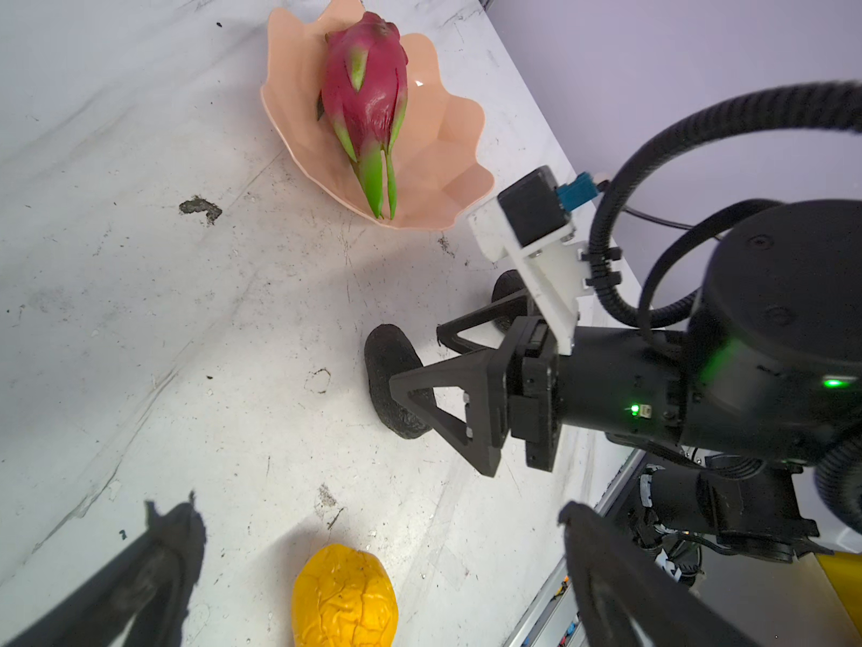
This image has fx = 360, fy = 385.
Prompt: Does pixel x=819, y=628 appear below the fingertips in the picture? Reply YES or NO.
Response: YES

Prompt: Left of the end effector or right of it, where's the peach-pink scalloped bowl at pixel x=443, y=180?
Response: right

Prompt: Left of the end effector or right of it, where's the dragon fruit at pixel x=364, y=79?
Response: left

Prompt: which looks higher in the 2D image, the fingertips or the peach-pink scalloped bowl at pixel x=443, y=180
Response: the peach-pink scalloped bowl at pixel x=443, y=180

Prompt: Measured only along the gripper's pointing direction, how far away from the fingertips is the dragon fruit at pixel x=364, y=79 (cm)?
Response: 30.9

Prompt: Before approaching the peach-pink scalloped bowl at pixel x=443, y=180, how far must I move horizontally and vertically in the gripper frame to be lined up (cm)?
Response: right 6.1 / up 3.4

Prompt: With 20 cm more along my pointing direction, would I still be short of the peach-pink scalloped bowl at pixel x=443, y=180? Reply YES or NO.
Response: YES

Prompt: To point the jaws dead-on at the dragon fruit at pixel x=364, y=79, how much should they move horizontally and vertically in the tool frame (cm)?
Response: left 2.1 / up 12.0

